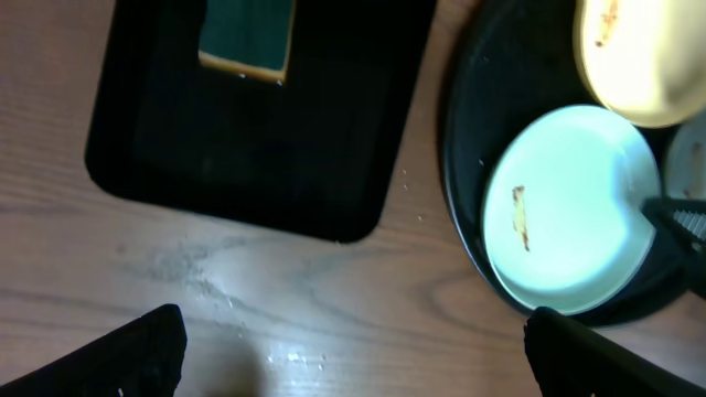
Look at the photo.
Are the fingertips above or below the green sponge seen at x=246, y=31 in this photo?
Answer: below
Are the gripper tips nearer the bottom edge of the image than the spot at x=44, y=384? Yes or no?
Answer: no
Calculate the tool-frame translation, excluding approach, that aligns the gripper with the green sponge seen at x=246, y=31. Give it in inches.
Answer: 2.8 left and 2.7 up
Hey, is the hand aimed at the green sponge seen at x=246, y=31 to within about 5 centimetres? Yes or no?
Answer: no
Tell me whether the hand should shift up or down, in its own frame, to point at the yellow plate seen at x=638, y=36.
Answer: up
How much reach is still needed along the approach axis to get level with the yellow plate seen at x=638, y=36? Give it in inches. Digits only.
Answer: 11.0
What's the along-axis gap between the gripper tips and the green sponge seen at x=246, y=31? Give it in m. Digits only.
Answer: 0.185
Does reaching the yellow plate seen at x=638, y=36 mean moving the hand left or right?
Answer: right
